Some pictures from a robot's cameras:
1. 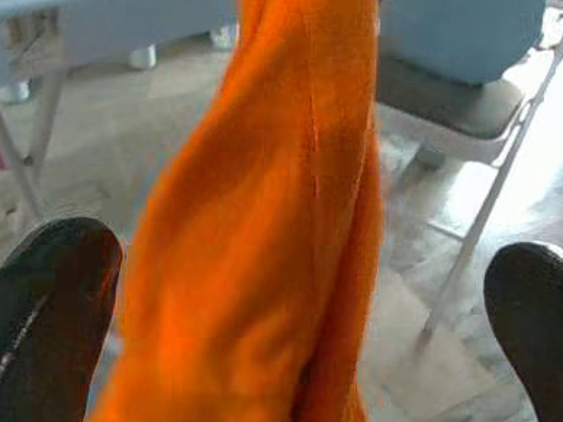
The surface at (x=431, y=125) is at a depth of 96.2 centimeters.
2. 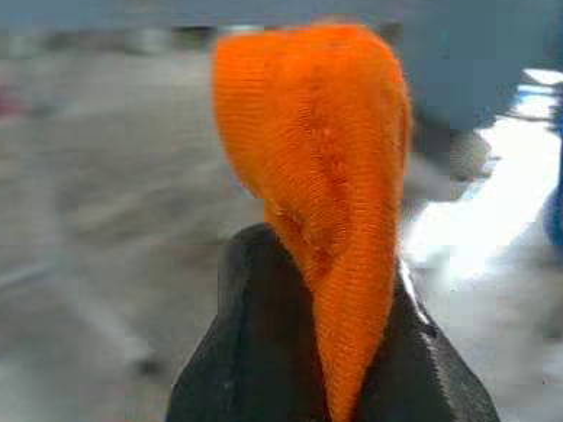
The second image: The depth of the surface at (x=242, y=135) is 6.9 centimeters.
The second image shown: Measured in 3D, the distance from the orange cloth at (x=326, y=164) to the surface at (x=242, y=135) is 1.2 centimeters.
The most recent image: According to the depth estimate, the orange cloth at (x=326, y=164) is 6.3 centimeters from the camera.
